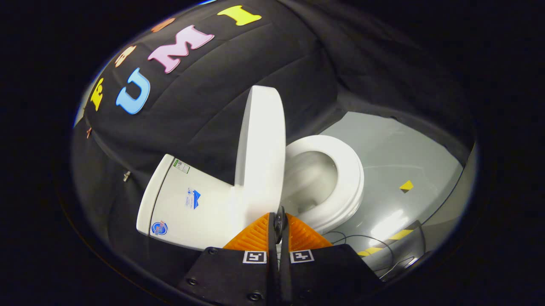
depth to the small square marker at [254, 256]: 62 millimetres
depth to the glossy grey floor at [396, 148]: 537 millimetres
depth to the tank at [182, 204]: 326 millimetres
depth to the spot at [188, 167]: 442 millimetres
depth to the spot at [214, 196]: 450 millimetres
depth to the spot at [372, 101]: 719 millimetres
